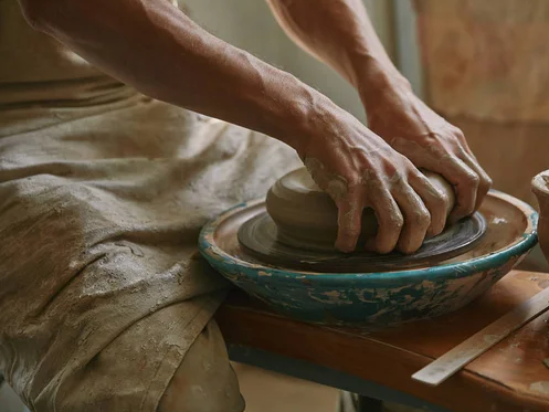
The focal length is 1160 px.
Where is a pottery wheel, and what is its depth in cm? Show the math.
Location: (357, 261)
Opposite edges: (244, 250), (478, 239)
Size in pixels = √((478 - 244)² + (250 - 239)²) = 234 px
Physical size ≈ 23.7 cm
Depth = focal length · physical size / size in pixels = 1160 · 23.7 / 234 = 117.5 cm
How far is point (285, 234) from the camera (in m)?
1.220
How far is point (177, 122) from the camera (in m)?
1.438
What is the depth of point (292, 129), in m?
1.178
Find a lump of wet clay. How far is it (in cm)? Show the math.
Location: (321, 212)
Opposite edges: (271, 214), (454, 199)
Size in pixels = √((454 - 271)² + (214 - 199)²) = 184 px
Physical size ≈ 18.9 cm
Depth = focal length · physical size / size in pixels = 1160 · 18.9 / 184 = 119.2 cm
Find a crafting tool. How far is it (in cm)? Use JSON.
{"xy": [489, 336], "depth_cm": 108.9}
